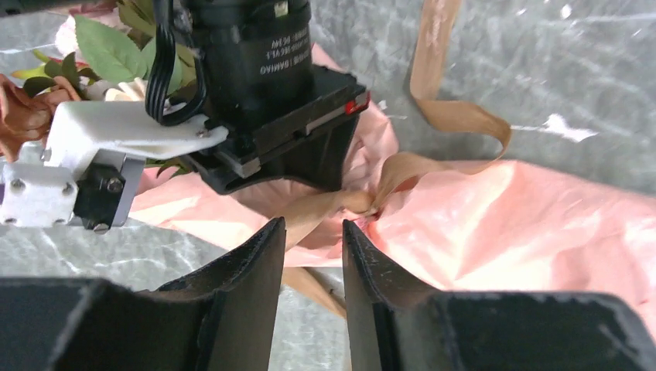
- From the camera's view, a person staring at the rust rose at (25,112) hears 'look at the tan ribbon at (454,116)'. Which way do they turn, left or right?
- right
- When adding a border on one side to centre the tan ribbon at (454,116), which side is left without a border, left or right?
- left
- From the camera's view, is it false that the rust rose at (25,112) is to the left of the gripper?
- no
